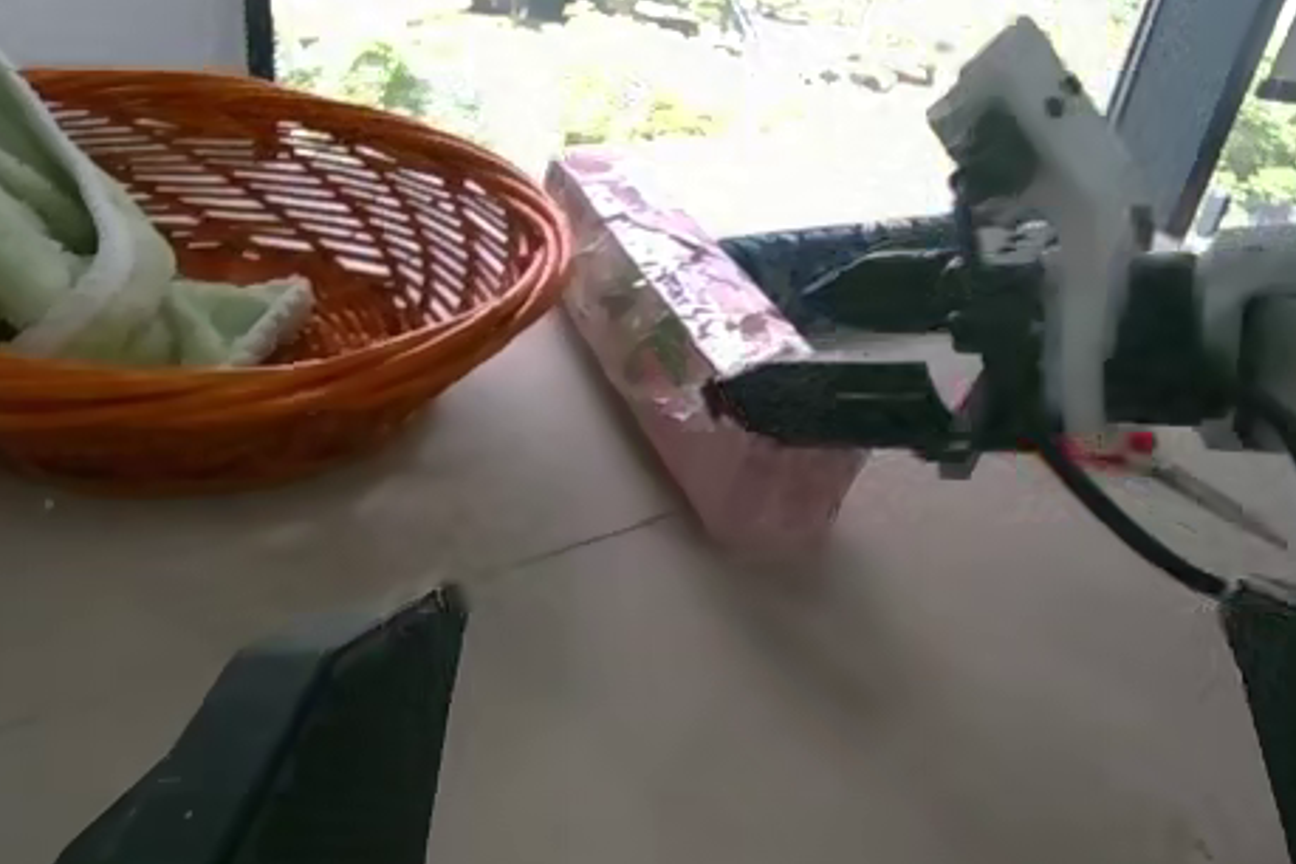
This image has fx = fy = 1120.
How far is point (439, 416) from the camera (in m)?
0.433
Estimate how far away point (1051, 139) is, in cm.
28.0
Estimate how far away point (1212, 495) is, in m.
0.514
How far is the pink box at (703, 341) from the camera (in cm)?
45.4
